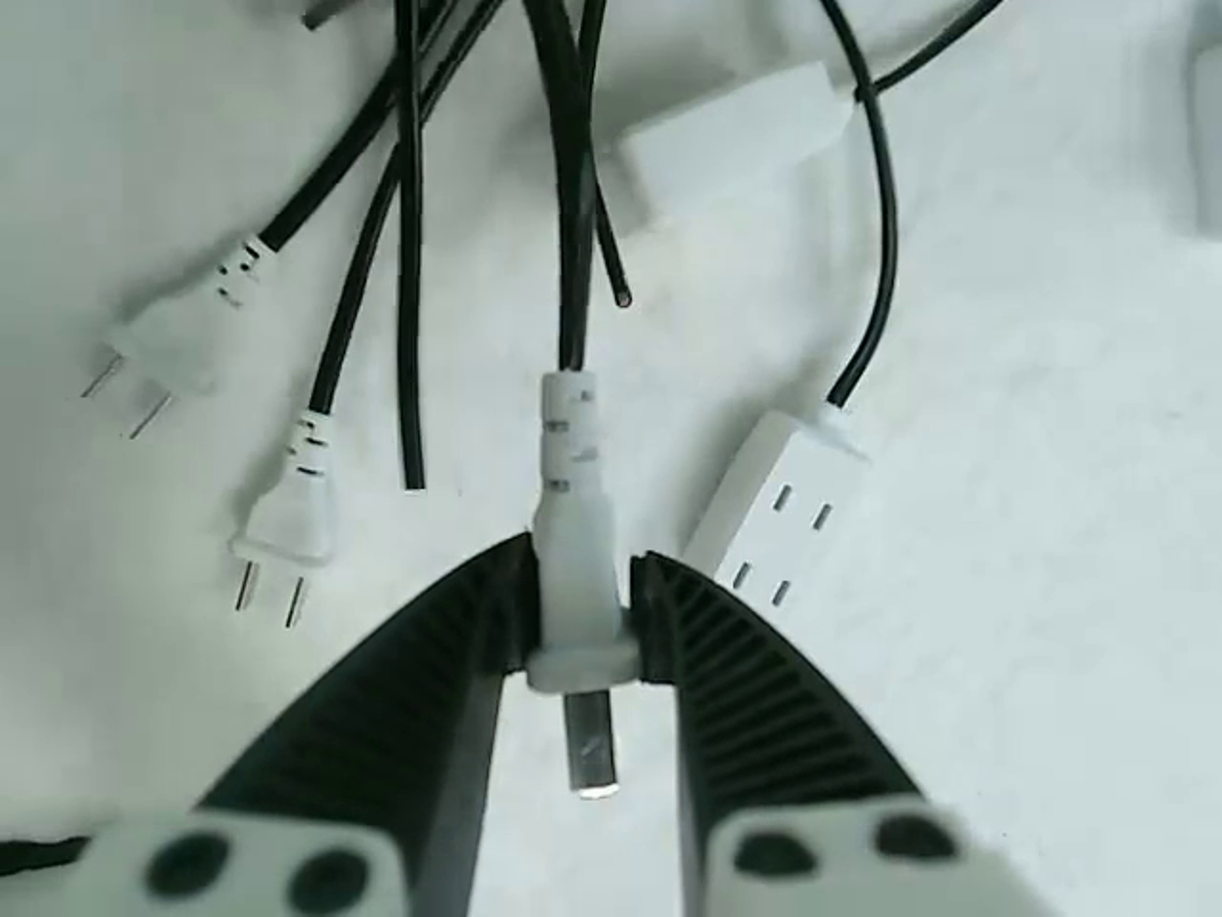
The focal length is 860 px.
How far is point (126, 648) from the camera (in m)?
0.209
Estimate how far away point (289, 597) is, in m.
0.212
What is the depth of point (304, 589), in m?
0.212
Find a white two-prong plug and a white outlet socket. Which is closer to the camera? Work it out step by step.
White two-prong plug: pixel (569, 501), depth ≈ 12.9 cm
White outlet socket: pixel (778, 518), depth ≈ 20.8 cm
Depths: 12.9 < 20.8
Answer: white two-prong plug
